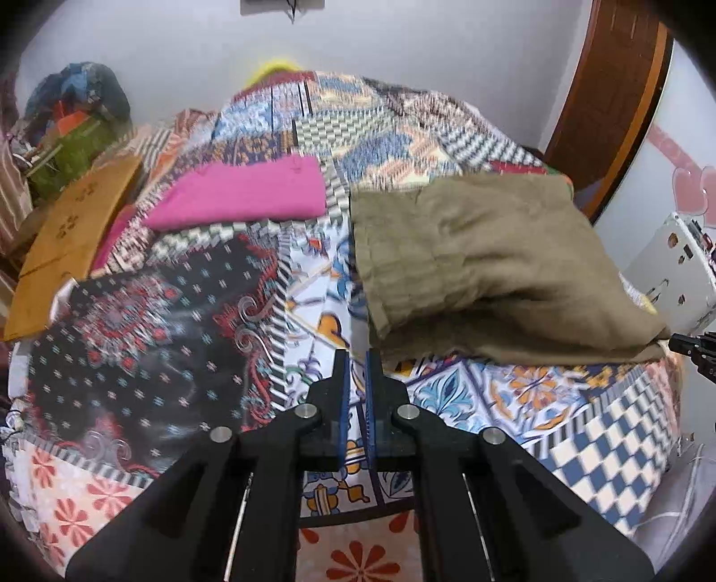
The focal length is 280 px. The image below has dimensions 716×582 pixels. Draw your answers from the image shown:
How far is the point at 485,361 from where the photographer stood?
15.3 centimetres

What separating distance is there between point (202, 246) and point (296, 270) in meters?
0.122

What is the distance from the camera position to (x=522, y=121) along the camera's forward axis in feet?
5.231

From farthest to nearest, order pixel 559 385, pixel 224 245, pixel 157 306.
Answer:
pixel 224 245, pixel 157 306, pixel 559 385

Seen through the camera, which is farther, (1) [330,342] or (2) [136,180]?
(2) [136,180]

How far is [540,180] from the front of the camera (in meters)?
0.330

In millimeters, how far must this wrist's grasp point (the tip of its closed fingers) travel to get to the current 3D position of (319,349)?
56

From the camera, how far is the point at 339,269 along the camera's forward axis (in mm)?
229

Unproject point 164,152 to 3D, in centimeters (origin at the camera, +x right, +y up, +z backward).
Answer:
(-60.0, 41.8, -61.1)

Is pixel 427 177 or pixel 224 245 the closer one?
pixel 224 245

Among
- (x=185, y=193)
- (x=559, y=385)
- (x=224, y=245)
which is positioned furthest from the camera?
(x=185, y=193)

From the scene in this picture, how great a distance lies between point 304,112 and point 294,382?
547 millimetres

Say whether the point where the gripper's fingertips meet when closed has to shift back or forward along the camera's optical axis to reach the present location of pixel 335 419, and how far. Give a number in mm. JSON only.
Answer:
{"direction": "back", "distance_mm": 55}

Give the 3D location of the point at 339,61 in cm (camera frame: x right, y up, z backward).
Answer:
(-10.8, 121.5, -109.3)

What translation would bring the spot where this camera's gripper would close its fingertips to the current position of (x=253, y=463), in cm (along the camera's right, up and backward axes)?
(-2.8, -1.2, 7.1)

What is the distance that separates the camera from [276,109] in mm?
491

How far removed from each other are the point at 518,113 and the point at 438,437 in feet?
7.711

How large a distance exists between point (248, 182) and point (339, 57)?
131.1 centimetres

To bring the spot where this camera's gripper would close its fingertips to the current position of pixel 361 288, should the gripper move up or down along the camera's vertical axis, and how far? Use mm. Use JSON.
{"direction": "up", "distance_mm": 35}

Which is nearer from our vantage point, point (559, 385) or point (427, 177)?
point (559, 385)

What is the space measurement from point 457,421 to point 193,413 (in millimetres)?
167

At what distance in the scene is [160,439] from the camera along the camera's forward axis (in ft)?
0.418

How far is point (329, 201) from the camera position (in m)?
0.339

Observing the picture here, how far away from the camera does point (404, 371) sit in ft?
0.542

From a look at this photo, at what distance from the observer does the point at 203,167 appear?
0.359 m

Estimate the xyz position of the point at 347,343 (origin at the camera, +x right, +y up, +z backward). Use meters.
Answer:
(-0.008, -0.037, -0.184)

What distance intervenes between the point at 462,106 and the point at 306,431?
2.446 feet
